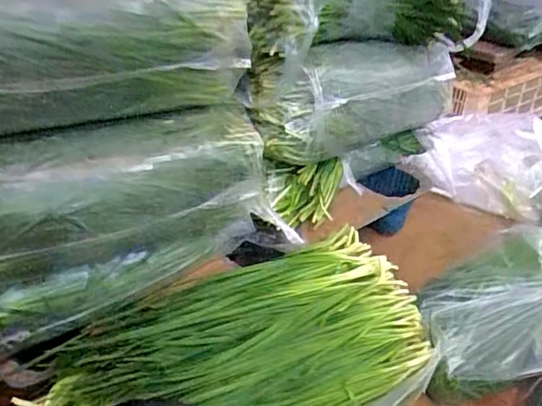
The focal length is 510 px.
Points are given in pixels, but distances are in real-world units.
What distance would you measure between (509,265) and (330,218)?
348 mm

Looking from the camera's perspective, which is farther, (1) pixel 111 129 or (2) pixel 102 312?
(2) pixel 102 312

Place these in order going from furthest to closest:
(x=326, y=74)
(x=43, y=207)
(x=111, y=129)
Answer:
(x=326, y=74)
(x=111, y=129)
(x=43, y=207)

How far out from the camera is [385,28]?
106.0 centimetres

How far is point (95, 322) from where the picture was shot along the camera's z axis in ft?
2.770

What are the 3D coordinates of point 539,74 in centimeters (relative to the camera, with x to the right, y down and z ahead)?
(88.0, -42.2, 165.5)

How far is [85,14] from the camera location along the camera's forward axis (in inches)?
25.72

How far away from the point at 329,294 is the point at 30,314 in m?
0.461

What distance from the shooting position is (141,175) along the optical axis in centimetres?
72.8

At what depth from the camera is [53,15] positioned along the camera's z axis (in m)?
0.633

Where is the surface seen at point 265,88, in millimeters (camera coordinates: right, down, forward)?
(-10, -214, 945)

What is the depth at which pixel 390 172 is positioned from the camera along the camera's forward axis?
4.146ft

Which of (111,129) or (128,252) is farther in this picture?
(128,252)

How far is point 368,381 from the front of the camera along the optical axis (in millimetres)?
710

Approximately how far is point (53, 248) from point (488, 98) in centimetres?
137.7

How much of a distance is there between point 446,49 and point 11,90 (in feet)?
2.878

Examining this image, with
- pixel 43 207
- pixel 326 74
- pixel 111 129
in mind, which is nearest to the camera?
pixel 43 207

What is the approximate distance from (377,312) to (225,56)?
0.444 meters

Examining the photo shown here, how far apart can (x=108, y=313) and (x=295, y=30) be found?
0.566m

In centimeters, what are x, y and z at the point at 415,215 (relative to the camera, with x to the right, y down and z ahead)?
(38.3, 3.3, 133.8)

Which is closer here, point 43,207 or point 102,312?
point 43,207

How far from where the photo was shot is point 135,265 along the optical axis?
33.82 inches

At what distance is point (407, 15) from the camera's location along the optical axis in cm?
107.8
